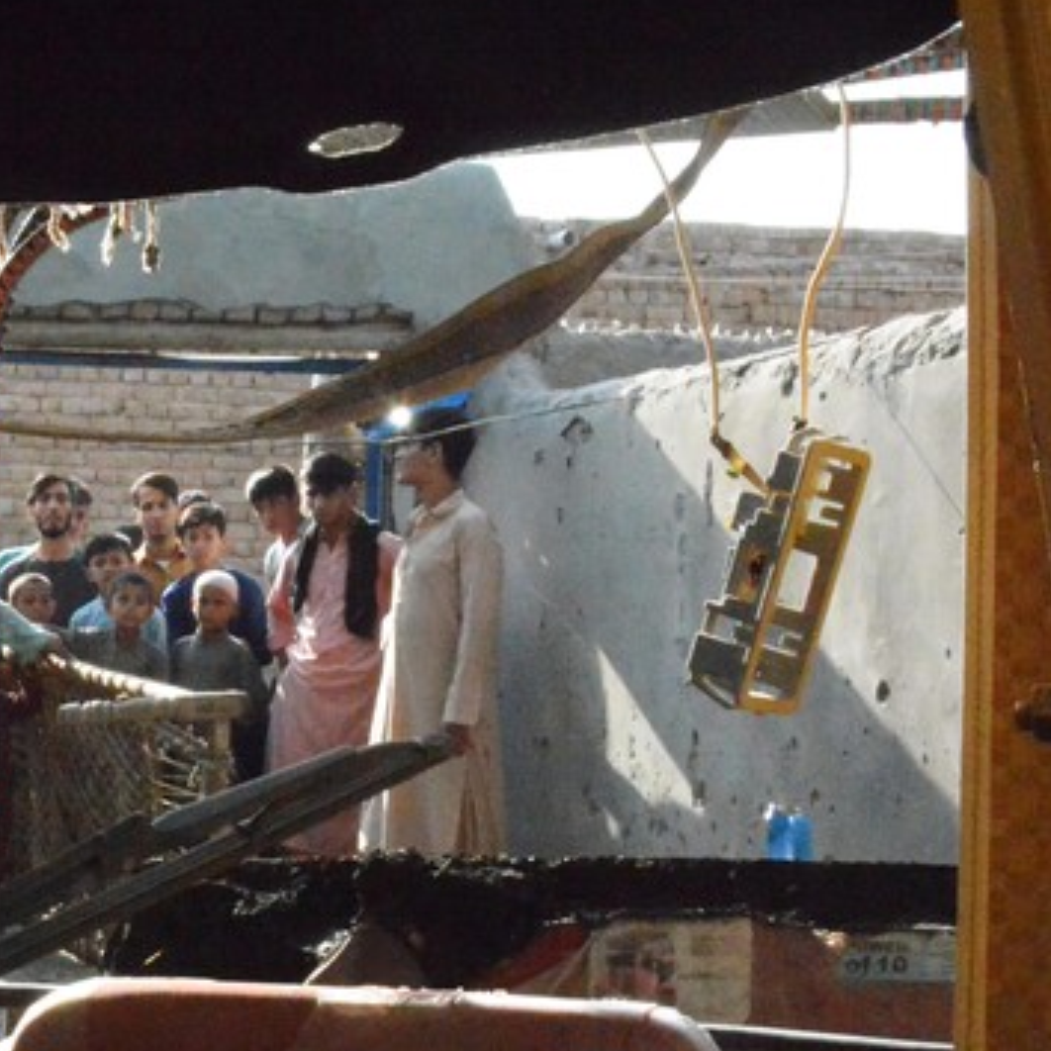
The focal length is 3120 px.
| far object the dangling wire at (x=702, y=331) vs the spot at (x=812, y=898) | The spot at (x=812, y=898) |
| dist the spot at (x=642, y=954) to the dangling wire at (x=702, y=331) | 96 centimetres |
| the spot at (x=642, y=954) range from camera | 276 centimetres |
